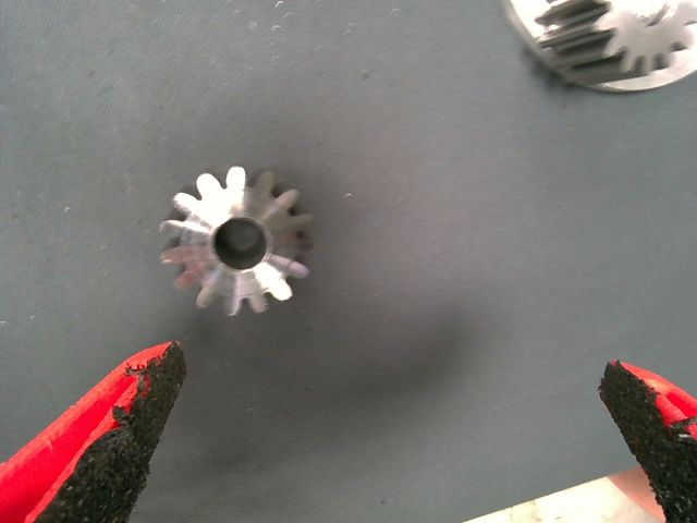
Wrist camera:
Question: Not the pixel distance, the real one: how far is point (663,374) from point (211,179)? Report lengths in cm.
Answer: The distance is about 24.4 centimeters.

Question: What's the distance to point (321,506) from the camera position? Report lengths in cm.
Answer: Close to 18.5 centimeters.

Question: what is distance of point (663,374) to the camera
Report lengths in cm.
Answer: The depth is 22.4 centimeters.

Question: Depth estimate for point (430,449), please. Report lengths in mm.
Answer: Somewhere near 195 millimeters.

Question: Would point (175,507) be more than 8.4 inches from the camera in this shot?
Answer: No

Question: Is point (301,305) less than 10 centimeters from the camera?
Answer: No

